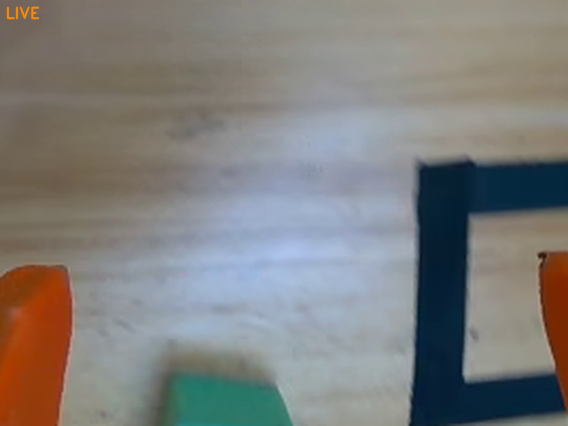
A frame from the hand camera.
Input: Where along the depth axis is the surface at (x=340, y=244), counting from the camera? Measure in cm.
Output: 29.5 cm.
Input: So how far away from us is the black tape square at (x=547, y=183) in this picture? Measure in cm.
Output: 30.4 cm.
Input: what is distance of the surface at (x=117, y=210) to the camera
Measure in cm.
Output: 27.9 cm.
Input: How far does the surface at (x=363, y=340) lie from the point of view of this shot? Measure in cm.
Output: 30.4 cm.
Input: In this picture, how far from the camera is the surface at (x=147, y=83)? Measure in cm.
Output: 27.2 cm.
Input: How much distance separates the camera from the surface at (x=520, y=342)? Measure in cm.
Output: 31.6 cm.
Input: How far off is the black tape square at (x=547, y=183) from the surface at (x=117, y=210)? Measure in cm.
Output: 15.3 cm.
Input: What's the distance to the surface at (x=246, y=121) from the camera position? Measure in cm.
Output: 28.0 cm.
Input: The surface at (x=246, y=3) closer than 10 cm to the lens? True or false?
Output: False.
